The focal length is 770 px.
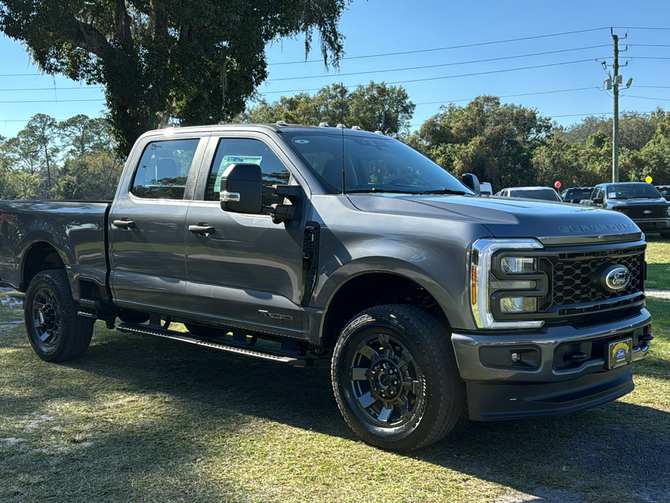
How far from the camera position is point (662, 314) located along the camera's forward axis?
901 centimetres

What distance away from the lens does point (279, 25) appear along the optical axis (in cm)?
1829

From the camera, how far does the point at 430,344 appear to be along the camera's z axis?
429 cm

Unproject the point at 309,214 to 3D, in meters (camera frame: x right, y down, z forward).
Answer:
(-0.17, -0.24, 5.03)

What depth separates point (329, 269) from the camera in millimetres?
4847

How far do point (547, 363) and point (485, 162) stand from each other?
55719 mm

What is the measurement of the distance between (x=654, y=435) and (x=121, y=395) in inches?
152

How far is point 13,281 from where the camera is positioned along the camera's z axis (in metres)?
7.58

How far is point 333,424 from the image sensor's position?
5175mm

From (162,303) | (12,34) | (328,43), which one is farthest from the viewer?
(328,43)

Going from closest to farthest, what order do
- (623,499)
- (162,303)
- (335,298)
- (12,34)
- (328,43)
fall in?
1. (623,499)
2. (335,298)
3. (162,303)
4. (12,34)
5. (328,43)

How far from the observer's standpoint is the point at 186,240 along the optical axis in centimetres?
577

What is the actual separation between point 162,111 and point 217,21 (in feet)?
10.1

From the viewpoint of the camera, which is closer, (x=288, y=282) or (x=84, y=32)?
(x=288, y=282)

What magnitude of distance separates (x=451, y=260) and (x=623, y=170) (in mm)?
54312

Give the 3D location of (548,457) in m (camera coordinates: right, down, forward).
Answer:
(1.26, 1.21, 4.50)

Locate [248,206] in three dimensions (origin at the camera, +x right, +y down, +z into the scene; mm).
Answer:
(-550, -283, 4920)

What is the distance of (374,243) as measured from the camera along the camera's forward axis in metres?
4.63

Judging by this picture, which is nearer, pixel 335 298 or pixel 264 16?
pixel 335 298

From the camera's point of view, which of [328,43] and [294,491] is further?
[328,43]

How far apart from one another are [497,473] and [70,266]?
4.29m

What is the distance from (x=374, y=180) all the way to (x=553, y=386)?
1976mm

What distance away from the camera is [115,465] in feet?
14.4
